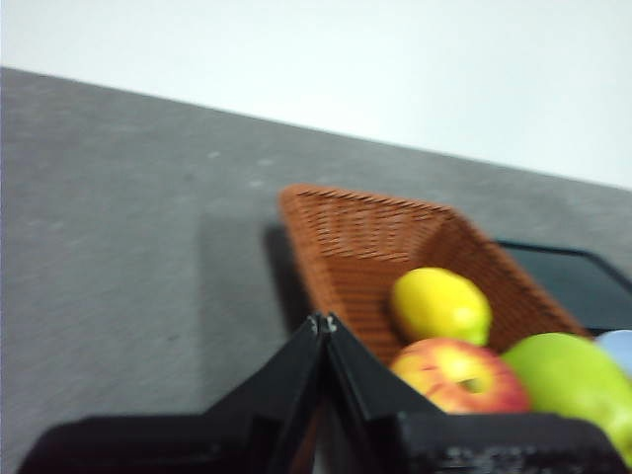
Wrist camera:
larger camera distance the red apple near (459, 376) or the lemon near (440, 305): the lemon
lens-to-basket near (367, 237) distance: 43.1 centimetres
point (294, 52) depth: 71.4 centimetres
